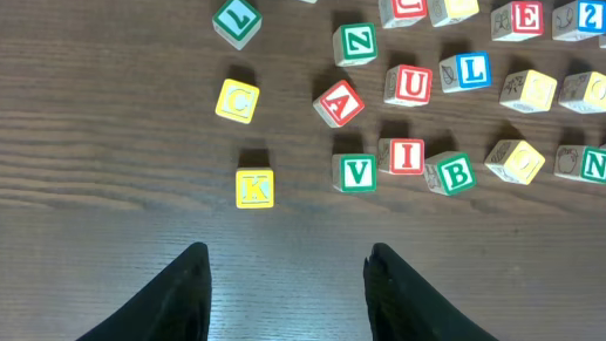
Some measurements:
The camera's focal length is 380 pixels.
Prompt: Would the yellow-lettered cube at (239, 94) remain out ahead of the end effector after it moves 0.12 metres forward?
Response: yes

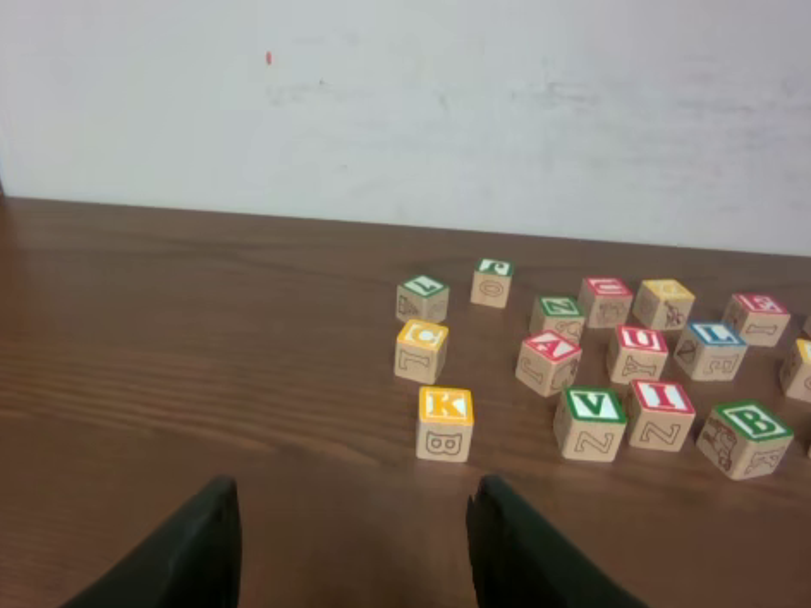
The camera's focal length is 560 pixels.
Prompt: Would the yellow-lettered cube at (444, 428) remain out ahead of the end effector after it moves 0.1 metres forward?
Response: yes

